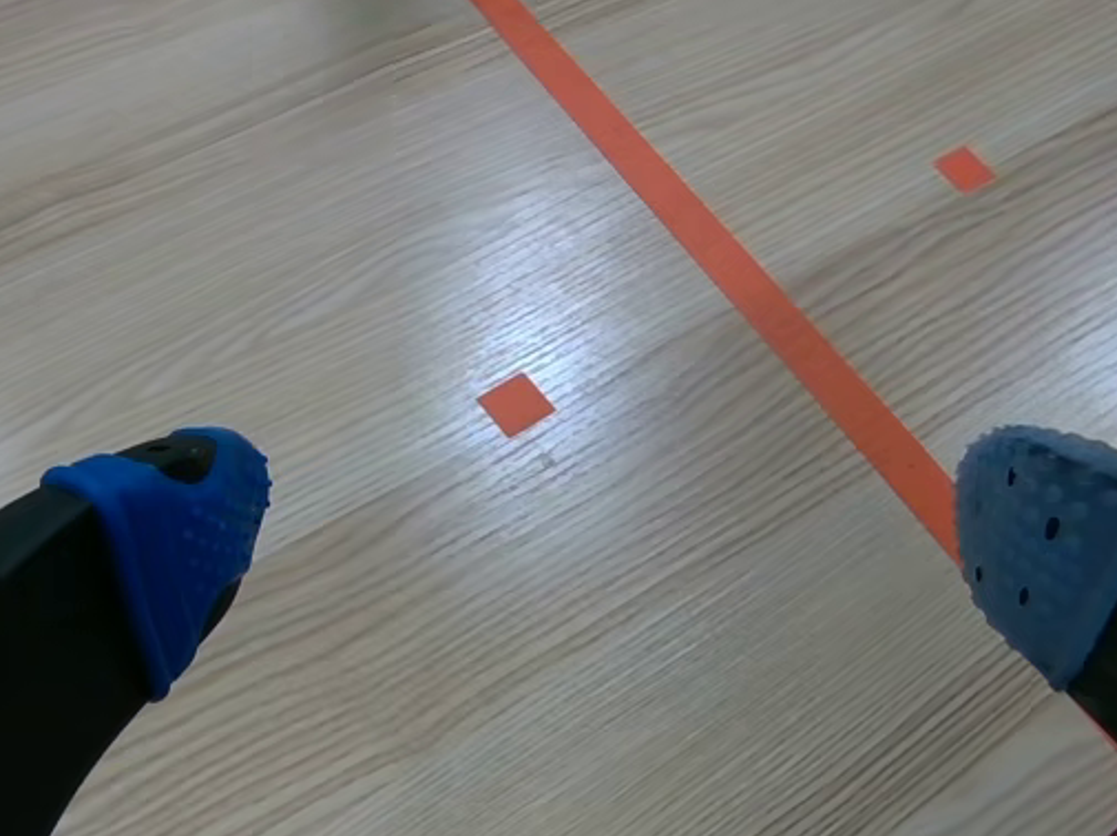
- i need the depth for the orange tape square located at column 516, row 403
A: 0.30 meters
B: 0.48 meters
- A
